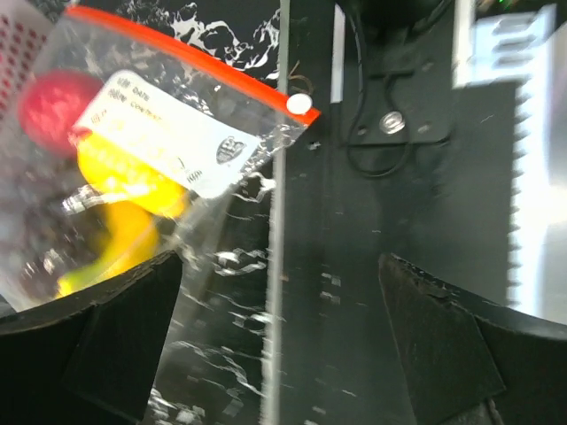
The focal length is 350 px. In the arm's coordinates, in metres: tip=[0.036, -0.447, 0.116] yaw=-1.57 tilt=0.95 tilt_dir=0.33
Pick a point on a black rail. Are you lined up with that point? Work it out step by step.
Black rail: at (399, 178)
Where the gripper would land, going straight down: (343, 245)
Gap right in the picture ~ 0.038 m
Gap up in the picture ~ 0.045 m
Picture right, in the arm's axes = (cos(yaw), sin(yaw)) = (cos(-1.57), sin(-1.57)) = (0.001, -1.000)
Picture up, in the arm's axes = (-sin(yaw), cos(yaw)) = (1.000, 0.001)
Move = gap right * picture right + gap up * picture up = 0.038 * (0.001, -1.000) + 0.045 * (1.000, 0.001) = (0.045, -0.038) m
New position = tip + move = (0.036, -0.447) + (0.045, -0.038) = (0.081, -0.485) m
Length of the move = sqrt(0.045**2 + (-0.038)**2) = 0.059 m
Lined up (within 0.02 m)? 0.059 >= 0.02, so no
